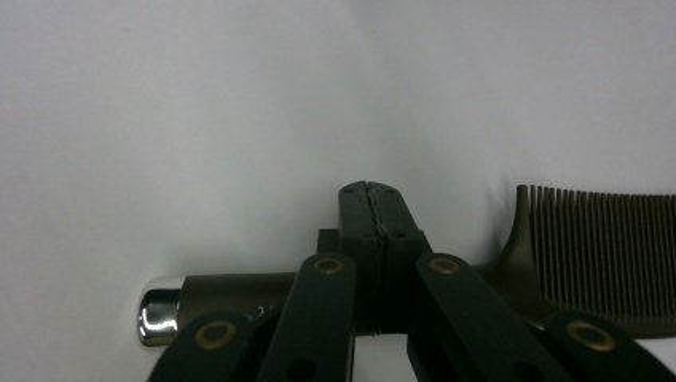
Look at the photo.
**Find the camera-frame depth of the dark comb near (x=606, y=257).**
10.7 cm

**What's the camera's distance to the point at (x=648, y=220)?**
11.6 cm

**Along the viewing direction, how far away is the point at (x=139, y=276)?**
10.3 cm

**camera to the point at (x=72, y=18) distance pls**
10.9 cm

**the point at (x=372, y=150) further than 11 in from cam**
no

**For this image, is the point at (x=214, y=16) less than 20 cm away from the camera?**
yes

